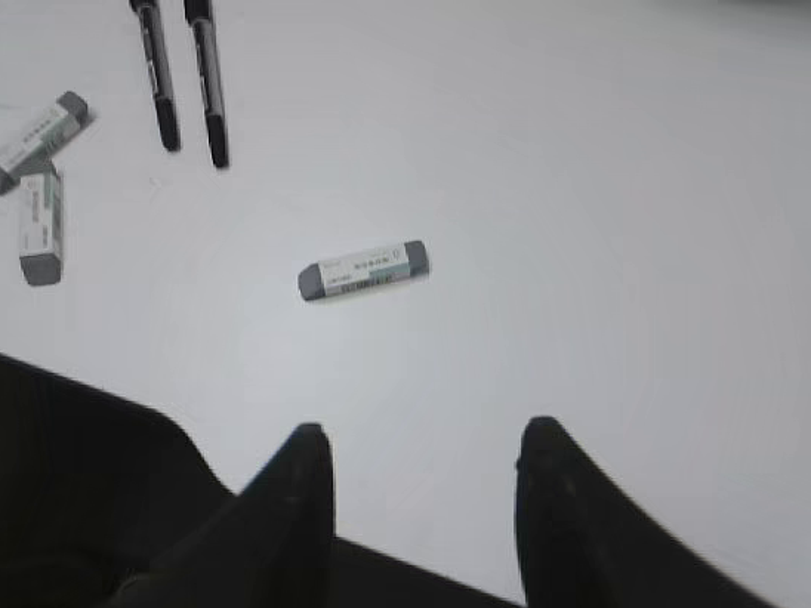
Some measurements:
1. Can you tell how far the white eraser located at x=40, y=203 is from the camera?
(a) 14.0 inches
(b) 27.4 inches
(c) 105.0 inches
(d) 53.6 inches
a
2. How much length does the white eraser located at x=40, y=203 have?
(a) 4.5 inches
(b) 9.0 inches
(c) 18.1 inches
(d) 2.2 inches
d
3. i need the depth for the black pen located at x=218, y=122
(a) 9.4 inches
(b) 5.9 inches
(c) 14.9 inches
c
